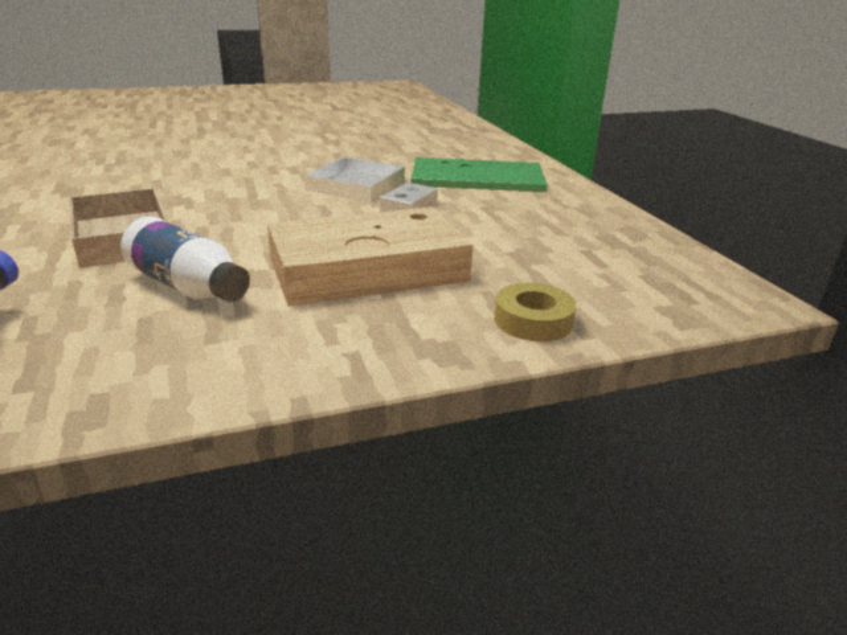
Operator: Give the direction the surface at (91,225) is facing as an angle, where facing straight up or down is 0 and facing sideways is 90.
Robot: 1°
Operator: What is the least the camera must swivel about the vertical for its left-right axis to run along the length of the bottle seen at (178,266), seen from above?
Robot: 37°
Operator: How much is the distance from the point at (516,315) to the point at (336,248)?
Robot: 0.164 meters
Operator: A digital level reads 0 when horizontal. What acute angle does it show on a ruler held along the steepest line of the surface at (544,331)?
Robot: 90°
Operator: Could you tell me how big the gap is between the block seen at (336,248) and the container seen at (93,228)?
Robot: 0.091 meters
